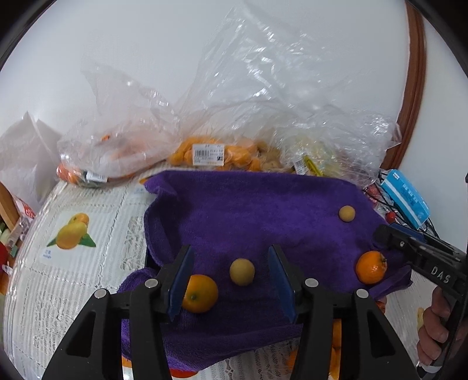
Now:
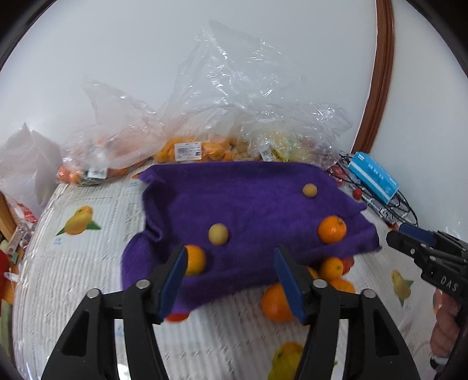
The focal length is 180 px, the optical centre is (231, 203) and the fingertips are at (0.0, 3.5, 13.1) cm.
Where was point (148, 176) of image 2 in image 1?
[155, 187]
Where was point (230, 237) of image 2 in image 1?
[256, 275]
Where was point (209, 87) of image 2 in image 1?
[243, 74]
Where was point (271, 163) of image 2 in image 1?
[305, 177]
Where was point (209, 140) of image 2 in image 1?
[235, 143]
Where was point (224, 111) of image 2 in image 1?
[256, 110]
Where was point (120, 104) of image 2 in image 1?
[125, 92]
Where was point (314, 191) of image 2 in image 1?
[352, 215]
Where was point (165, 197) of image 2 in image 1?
[176, 213]
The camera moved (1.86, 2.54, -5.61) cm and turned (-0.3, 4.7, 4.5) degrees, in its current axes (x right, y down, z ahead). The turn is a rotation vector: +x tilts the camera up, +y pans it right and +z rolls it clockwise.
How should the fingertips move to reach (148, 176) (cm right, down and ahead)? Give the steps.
In image 1: (155, 187)
Lens distortion: too large to triangulate
Estimated depth ≈ 24.1 cm
Right of the camera ≈ -12.1 cm
Down from the camera ≈ -3.9 cm
From the fingertips = (right, down, depth) - fingertips = (-12.1, -3.9, 24.1) - (0.0, 3.5, 13.1) = (-12.1, -7.4, 11.0) cm
Would closing now pinch that exact spot? no
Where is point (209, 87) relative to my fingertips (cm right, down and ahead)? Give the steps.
In image 1: (243, 74)
Lens distortion: large, but it has little effect on this depth
Without the rotation = (243, 74) rotated by (0.3, -4.7, -4.5) degrees = (218, 73)
Parallax in y = 73 - 87 = -14 px
Pixels from centre = 73 - 203 = -130 px
Depth = (focal length * move down - pixels from centre * move ahead) / parallax = (180 * 2.54 - (-130) * (-5.61)) / (-14) = (457.2 - 729.3) / (-14) = -272.1 / (-14) = 19.4 cm
Right of the camera ≈ -2.8 cm
Down from the camera ≈ -14.7 cm
From the fingertips = (right, down, depth) - fingertips = (-2.8, -14.7, 19.4) - (0.0, 3.5, 13.1) = (-2.8, -18.2, 6.3) cm
Would closing now pinch that exact spot? no
